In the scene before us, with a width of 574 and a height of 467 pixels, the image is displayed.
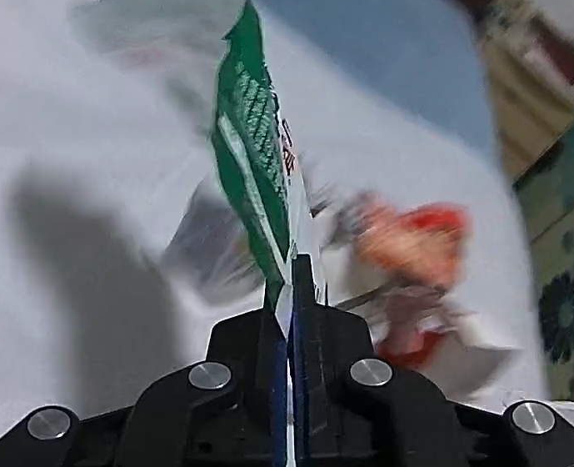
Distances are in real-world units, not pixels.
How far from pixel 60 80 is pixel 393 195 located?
0.302m

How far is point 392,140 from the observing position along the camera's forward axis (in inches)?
21.53

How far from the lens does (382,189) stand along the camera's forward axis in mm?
461

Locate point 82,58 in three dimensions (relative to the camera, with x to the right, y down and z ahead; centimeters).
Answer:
(-15.2, -12.5, 34.0)

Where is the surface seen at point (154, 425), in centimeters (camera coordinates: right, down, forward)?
(-2.0, 3.0, 7.2)

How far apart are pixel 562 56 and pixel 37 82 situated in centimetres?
187.4

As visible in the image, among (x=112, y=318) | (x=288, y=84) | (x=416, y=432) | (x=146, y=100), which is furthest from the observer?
(x=288, y=84)

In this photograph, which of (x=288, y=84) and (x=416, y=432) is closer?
(x=416, y=432)

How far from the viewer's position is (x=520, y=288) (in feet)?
1.564

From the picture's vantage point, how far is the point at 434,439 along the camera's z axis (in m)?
0.068

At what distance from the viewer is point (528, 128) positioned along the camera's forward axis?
1687 mm

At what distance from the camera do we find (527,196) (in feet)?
5.949

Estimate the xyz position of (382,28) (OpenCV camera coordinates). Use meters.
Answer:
(0.169, -0.353, 0.831)

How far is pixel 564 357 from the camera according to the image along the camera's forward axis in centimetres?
119.4

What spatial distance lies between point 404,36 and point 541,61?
100.4cm

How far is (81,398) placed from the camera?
0.183 metres

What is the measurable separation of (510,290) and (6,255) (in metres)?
0.428

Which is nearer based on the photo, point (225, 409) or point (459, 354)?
point (225, 409)

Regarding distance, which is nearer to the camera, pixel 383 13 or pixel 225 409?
pixel 225 409

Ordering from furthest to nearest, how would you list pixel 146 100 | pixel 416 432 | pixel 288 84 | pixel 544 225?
pixel 544 225, pixel 288 84, pixel 146 100, pixel 416 432

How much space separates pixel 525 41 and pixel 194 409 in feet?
6.079

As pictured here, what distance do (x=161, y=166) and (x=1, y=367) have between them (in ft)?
0.565

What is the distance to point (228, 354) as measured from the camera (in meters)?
0.094
